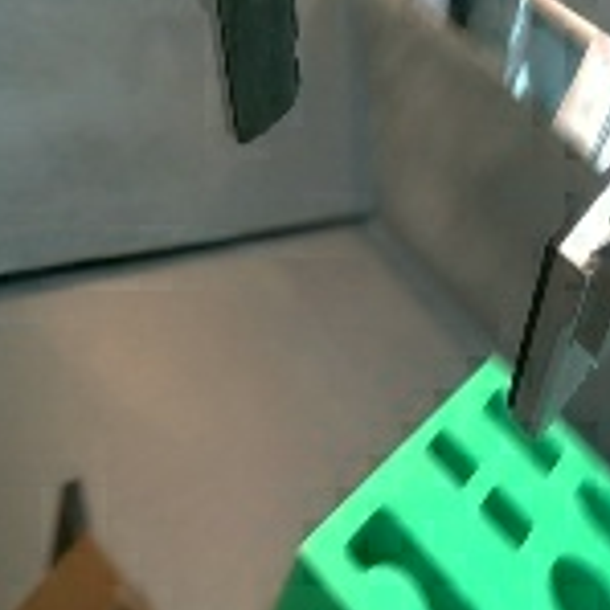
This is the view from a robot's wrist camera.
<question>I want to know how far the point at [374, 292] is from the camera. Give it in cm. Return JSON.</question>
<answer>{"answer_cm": 54.7}</answer>
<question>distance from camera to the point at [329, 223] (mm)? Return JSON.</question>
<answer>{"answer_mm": 592}</answer>
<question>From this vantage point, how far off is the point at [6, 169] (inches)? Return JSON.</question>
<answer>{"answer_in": 15.2}</answer>
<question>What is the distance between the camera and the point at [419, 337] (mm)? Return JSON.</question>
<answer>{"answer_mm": 531}</answer>
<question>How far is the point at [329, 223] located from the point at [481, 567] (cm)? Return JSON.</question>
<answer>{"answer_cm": 32.7}</answer>
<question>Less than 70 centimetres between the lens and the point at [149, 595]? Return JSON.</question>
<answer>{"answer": true}</answer>
